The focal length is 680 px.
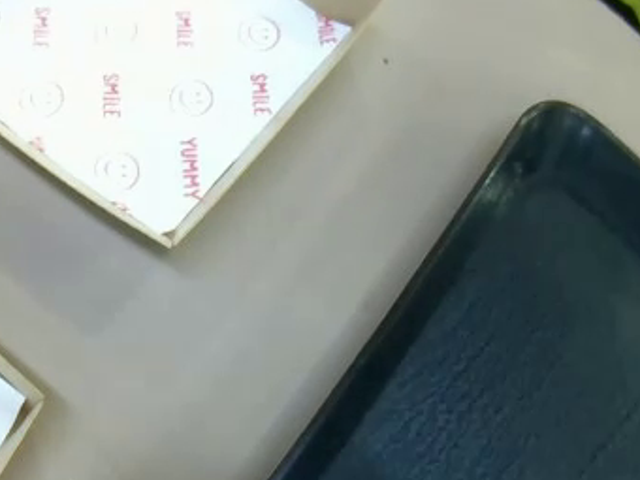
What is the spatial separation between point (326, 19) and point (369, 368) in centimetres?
15.7

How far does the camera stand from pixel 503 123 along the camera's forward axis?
30.6 cm

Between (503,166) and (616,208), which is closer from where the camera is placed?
(503,166)

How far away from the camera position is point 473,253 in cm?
27.6

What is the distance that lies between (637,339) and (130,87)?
0.803ft

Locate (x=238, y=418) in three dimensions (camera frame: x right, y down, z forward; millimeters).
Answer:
(-30, 66, 245)

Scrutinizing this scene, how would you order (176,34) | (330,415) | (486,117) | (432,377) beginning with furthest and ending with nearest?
(486,117) > (176,34) > (432,377) > (330,415)

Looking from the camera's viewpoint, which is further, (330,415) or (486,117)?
(486,117)

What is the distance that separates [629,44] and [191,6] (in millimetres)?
233

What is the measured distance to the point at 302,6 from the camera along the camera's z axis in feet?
0.98

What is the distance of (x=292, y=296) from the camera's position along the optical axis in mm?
262

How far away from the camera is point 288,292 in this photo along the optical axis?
262 mm

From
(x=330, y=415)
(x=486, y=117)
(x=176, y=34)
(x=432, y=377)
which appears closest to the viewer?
(x=330, y=415)

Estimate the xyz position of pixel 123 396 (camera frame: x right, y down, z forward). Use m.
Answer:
(-0.072, 0.057, 0.238)

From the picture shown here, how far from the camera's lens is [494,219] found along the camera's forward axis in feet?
0.93

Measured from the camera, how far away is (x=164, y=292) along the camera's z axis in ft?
0.83

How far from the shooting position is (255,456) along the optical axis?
24.2 centimetres

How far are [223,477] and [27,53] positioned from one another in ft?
0.62

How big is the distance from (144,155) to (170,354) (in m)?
0.08

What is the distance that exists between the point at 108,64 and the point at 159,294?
0.10 m

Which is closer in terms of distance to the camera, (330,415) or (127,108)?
(330,415)

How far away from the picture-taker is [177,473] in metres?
0.23

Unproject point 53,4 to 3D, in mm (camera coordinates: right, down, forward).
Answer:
(-111, -104, 267)
